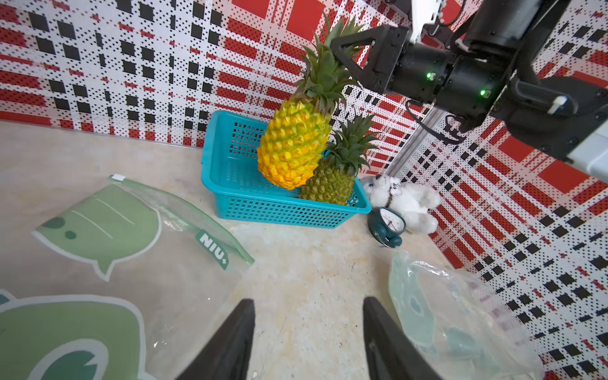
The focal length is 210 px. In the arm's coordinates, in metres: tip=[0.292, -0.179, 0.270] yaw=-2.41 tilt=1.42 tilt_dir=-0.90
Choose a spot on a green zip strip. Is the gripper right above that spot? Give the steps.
Green zip strip: pixel (239, 248)
Going straight down, the gripper lands: below the image
Error right in the image ≈ -0.027 m
Error up in the image ≈ 0.199 m
Image right, in the arm's axes = (cos(yaw), sin(yaw)) = (cos(-2.41), sin(-2.41)) = (-0.744, -0.668)
Image up, in the arm's axes = (-sin(yaw), cos(yaw)) = (0.668, -0.744)
Move = error right · image right + error up · image up = -0.027 · (-0.744, -0.668) + 0.199 · (0.668, -0.744) = (0.153, -0.130) m
New position = tip + move = (0.292, -0.179) + (0.153, -0.130) = (0.445, -0.309) m
Distance to move = √(0.153² + (-0.130)²) = 0.201 m
Lined up (within 0.02 m)? 0.201 ≥ 0.02, so no
